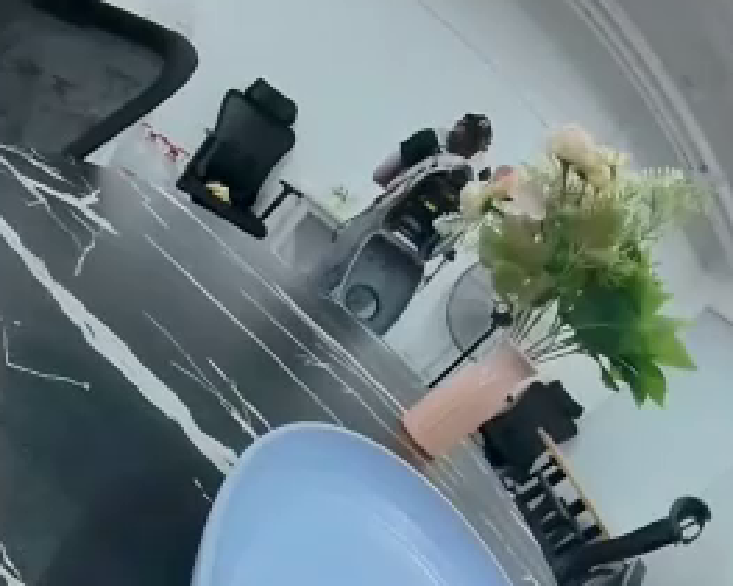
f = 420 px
Measured from the camera, pixel (369, 392) is 43.1 cm away.
The distance between the camera and the light-blue plate @ (366, 553) comes out to 18.3 cm.
How much farther pixel (302, 73) is than pixel (23, 347) from the camera: 258.2 cm.
The 3D distance between pixel (73, 244) and pixel (369, 392) comes to 30.6 cm.
